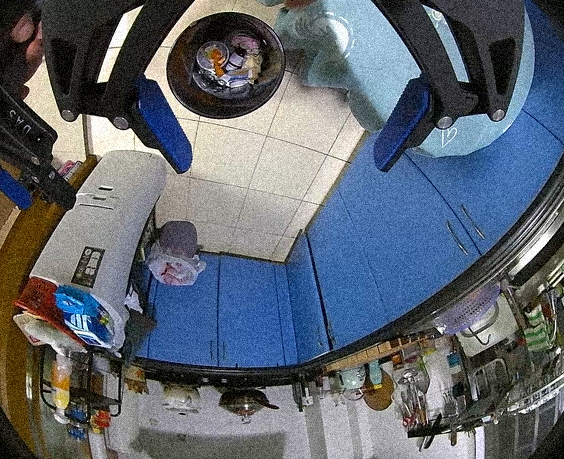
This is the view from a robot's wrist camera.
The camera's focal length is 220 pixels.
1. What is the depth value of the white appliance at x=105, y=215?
It's about 58.3 centimeters away.
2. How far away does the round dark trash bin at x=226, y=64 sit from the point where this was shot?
Approximately 46.1 centimeters.
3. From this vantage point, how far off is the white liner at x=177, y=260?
101.3 centimeters, roughly.
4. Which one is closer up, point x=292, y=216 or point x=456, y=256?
Point x=456, y=256 sits closer.
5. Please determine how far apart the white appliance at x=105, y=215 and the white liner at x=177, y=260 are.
Estimated: 48.2 centimeters.
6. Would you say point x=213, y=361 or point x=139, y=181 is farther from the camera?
Probably point x=213, y=361.
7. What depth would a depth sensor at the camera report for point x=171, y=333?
The depth is 98.3 centimeters.
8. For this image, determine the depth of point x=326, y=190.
116.3 centimeters or so.
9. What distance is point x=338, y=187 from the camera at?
It's about 108.0 centimeters away.
